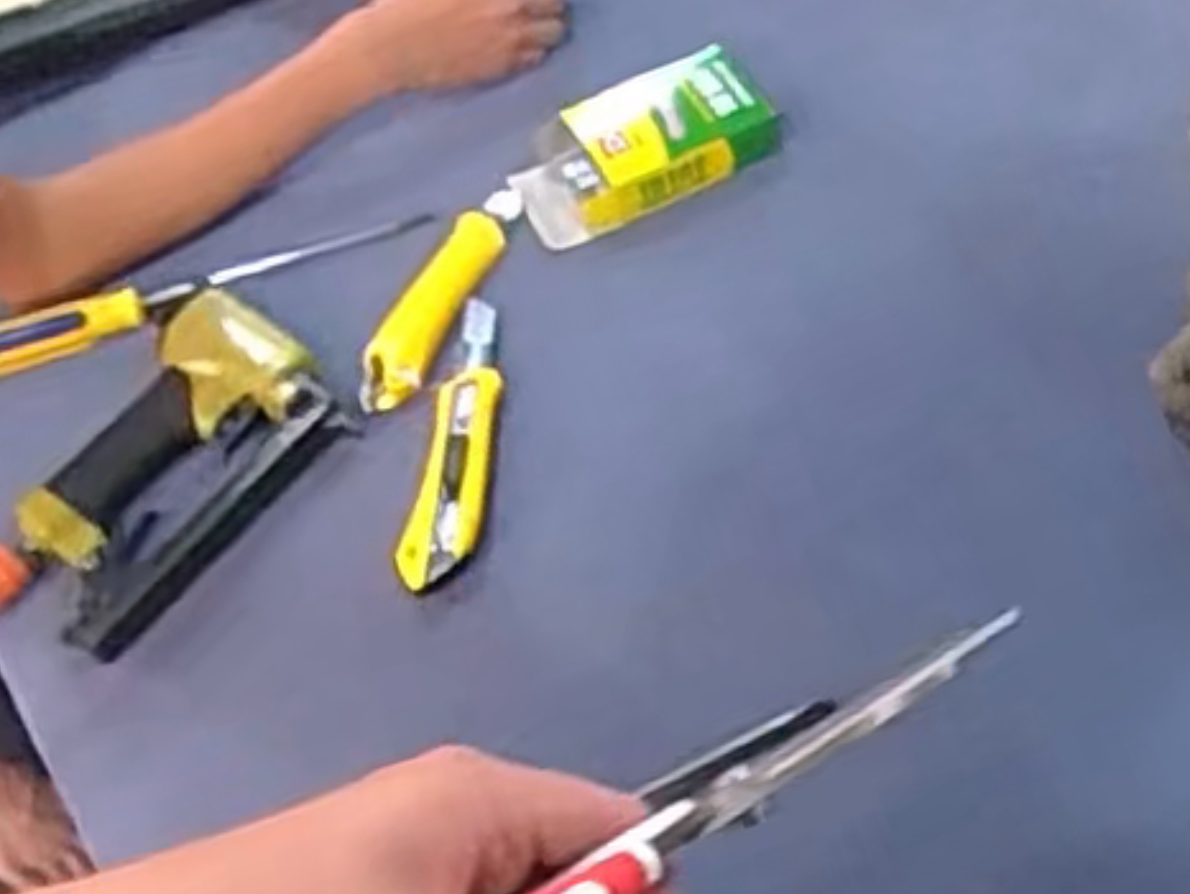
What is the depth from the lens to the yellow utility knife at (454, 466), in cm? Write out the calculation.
Edge pixels: (490, 303), (415, 596)
Actual size across the view: about 16.8 cm
Size in the image = sqrt((490 - 415)^2 + (596 - 303)^2) = 302 px
Focal length: about 1690 px
Depth = focal length * actual size / size in the image = 1690 * 16.8 / 302 = 94.0 cm
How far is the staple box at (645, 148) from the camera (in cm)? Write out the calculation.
Edge pixels: (520, 206), (764, 95)
Actual size across the view: about 16.7 cm
Size in the image = sqrt((764 - 520)^2 + (206 - 95)^2) = 268 px
Depth = focal length * actual size / size in the image = 1690 * 16.7 / 268 = 105.3 cm
